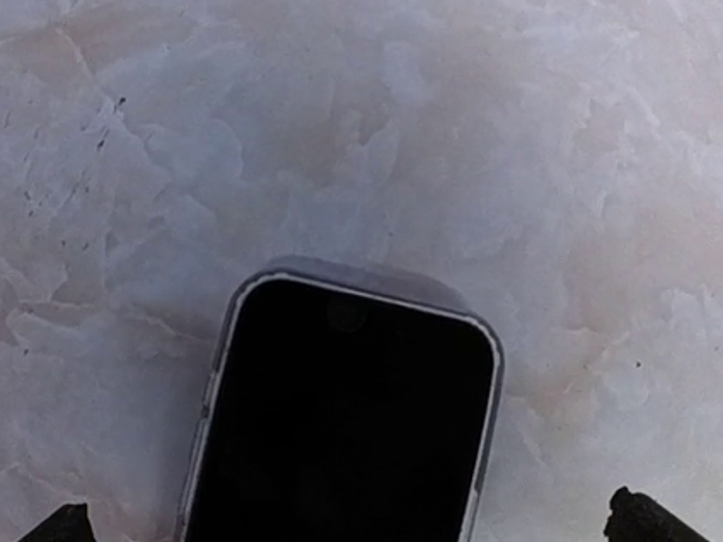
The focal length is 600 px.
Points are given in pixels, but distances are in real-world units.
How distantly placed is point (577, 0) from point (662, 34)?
0.041 metres

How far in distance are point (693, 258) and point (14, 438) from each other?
22.5 cm

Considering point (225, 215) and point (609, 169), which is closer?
point (225, 215)

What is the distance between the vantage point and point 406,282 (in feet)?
0.571

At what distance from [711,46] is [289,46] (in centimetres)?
18.1

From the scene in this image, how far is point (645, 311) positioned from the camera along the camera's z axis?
18.3cm

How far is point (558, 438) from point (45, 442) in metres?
0.148

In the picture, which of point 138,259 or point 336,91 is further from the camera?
point 336,91

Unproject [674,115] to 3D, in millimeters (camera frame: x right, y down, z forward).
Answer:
(121, -58, 205)

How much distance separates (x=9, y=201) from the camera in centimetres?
16.2

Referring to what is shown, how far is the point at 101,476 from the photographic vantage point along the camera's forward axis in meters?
0.149

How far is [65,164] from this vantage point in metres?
0.167

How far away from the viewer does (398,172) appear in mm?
182

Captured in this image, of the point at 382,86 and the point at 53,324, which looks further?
the point at 382,86

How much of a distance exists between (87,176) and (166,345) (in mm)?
57

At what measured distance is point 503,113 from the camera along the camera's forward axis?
0.192 metres

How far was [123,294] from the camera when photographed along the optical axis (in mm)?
161

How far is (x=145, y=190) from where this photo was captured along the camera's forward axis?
16.9 cm

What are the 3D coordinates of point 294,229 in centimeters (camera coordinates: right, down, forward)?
(-1.9, -1.2, 17.3)

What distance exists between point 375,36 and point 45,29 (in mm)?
115

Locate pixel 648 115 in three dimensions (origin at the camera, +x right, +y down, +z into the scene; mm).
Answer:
(108, -57, 203)
